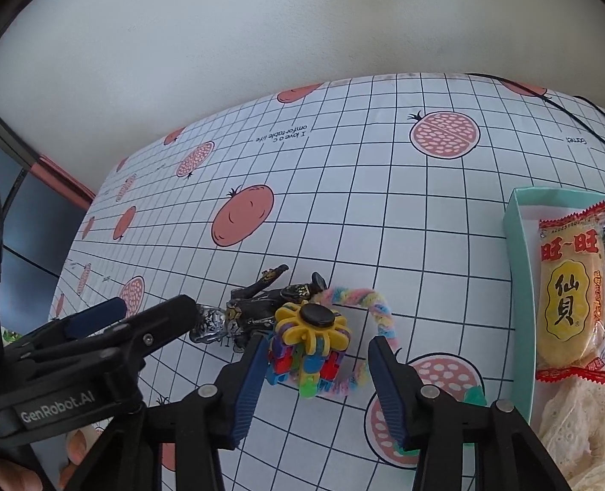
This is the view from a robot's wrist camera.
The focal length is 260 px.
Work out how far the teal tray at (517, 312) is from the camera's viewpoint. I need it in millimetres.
104 millimetres
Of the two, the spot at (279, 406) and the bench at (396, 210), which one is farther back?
the bench at (396, 210)
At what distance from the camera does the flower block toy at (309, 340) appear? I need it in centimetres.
10.3 centimetres
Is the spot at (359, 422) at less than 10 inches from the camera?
yes
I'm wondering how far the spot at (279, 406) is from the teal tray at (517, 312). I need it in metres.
0.153 metres
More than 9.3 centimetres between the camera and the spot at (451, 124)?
yes
